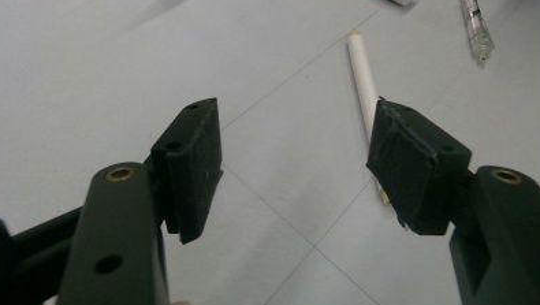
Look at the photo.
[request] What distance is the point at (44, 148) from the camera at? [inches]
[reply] 7.2 in
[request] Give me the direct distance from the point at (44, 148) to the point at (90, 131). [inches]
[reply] 1.1 in
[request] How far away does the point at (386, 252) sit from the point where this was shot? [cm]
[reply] 15.4 cm
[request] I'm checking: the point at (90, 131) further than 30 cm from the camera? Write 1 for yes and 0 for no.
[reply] 0
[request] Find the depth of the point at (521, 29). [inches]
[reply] 10.1 in
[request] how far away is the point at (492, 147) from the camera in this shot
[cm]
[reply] 18.9 cm
